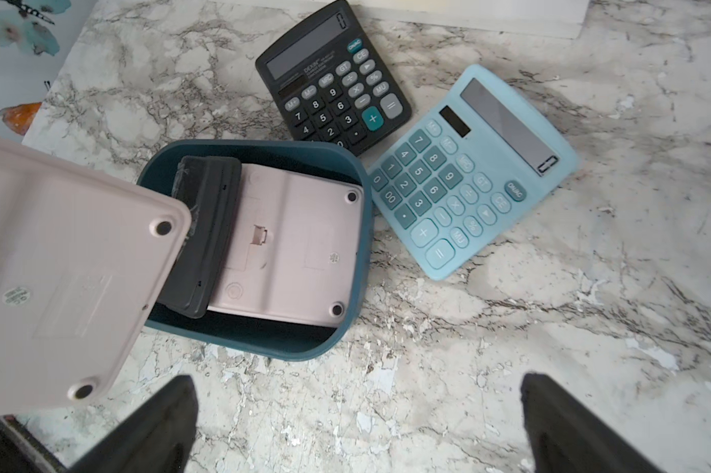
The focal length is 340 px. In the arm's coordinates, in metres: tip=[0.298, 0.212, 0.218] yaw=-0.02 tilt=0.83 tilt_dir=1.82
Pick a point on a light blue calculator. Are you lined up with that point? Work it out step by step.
Light blue calculator: pixel (482, 158)
Going straight down, the gripper lands at: (423, 352)
Error right in the picture ≈ 0.061 m
Error up in the picture ≈ 0.147 m
Picture right, in the arm's axes = (cos(yaw), sin(yaw)) = (cos(-0.02), sin(-0.02)) = (1.000, -0.020)
Picture up, in the arm's axes = (-sin(yaw), cos(yaw)) = (0.020, 1.000)
Move = error right × picture right + error up × picture up = 0.061 × (1.000, -0.020) + 0.147 × (0.020, 1.000) = (0.064, 0.146) m
New position = tip + move = (0.298, 0.212) + (0.064, 0.146) = (0.362, 0.358) m
Distance to move = √(0.064² + 0.146²) = 0.159 m
Lined up (within 0.02 m)? 0.159 ≥ 0.02, so no
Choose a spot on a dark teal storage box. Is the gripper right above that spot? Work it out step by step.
Dark teal storage box: pixel (282, 340)
Going straight down, the gripper lands at: (423, 352)
Error right in the picture ≈ -0.103 m
Error up in the picture ≈ 0.009 m
Picture right, in the arm's axes = (cos(yaw), sin(yaw)) = (cos(-0.02), sin(-0.02)) = (1.000, -0.020)
Picture up, in the arm's axes = (-sin(yaw), cos(yaw)) = (0.020, 1.000)
Move = error right × picture right + error up × picture up = -0.103 × (1.000, -0.020) + 0.009 × (0.020, 1.000) = (-0.103, 0.011) m
New position = tip + move = (0.298, 0.212) + (-0.103, 0.011) = (0.195, 0.223) m
Distance to move = √((-0.103)² + 0.011²) = 0.104 m
Lined up (within 0.02 m)? 0.104 ≥ 0.02, so no
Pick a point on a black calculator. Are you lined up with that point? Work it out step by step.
Black calculator: pixel (336, 92)
Going straight down, the gripper lands at: (423, 352)
Error right in the picture ≈ -0.071 m
Error up in the picture ≈ 0.233 m
Picture right, in the arm's axes = (cos(yaw), sin(yaw)) = (cos(-0.02), sin(-0.02)) = (1.000, -0.020)
Picture up, in the arm's axes = (-sin(yaw), cos(yaw)) = (0.020, 1.000)
Move = error right × picture right + error up × picture up = -0.071 × (1.000, -0.020) + 0.233 × (0.020, 1.000) = (-0.066, 0.234) m
New position = tip + move = (0.298, 0.212) + (-0.066, 0.234) = (0.232, 0.446) m
Distance to move = √((-0.066)² + 0.234²) = 0.243 m
Lined up (within 0.02 m)? 0.243 ≥ 0.02, so no
